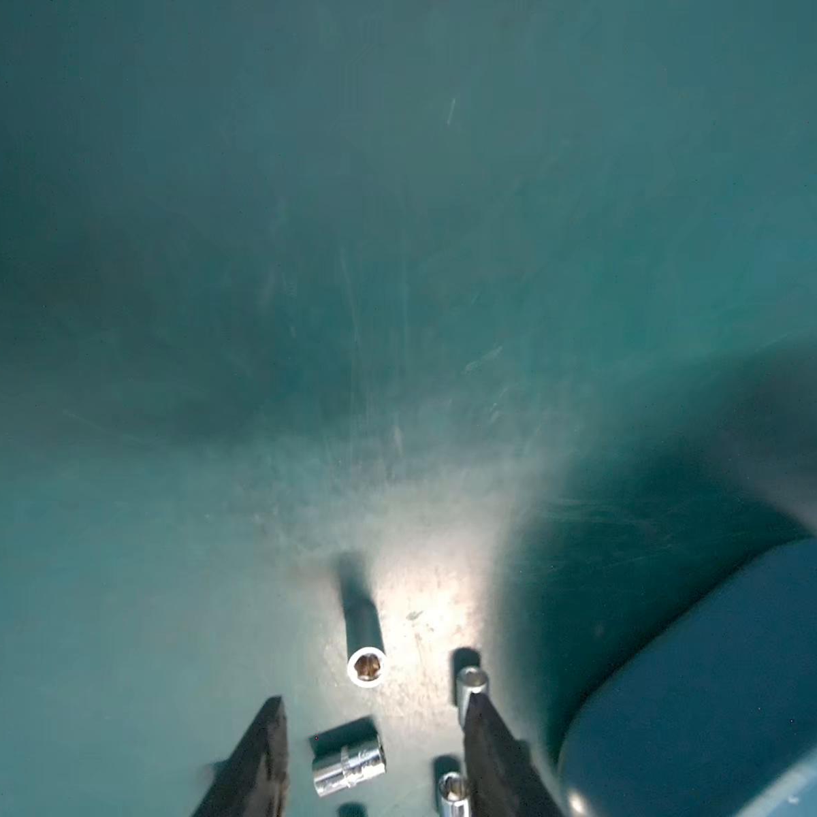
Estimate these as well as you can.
tool tip to the small shiny steel socket at pixel (345, 770): 3.9 inches
